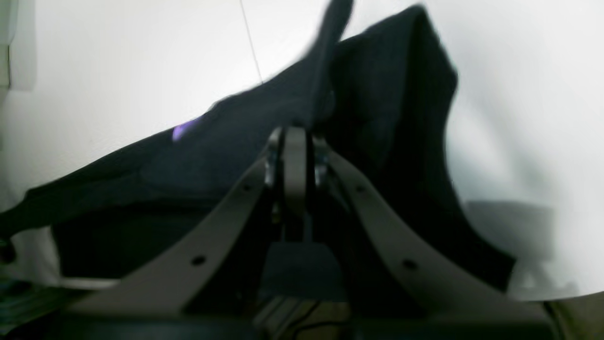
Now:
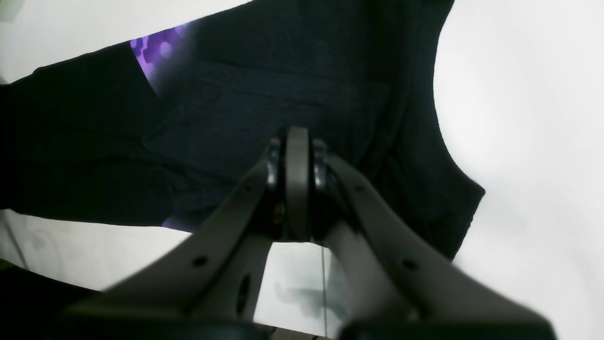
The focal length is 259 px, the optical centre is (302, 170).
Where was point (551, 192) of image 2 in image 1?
[460, 143]
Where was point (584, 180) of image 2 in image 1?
[484, 127]
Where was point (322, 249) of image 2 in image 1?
hidden
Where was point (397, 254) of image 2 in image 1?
on the gripper
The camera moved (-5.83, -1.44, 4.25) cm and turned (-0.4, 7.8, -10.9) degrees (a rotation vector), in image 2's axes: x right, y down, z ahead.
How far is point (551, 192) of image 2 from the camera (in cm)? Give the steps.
Match in image 1: (460, 143)
Lens distortion: small
With the camera's turn undone = (460, 143) rotated by (0.4, -7.8, 10.9) degrees = (417, 168)
Parallax in x = 417 - 551 = -134 px
Pixels from centre = 417 - 302 = 115 px
Depth = (focal length · move right - pixels from centre · move ahead) / parallax = (259 · (-5.83) - 115 · 4.25) / (-134) = (-1509.97 - 488.75) / (-134) = -1998.72 / (-134) = 14.9 cm
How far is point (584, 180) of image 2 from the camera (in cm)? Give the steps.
Match in image 1: (484, 127)
Lens distortion: too large to triangulate
Depth by eye ≈ 14.1 cm
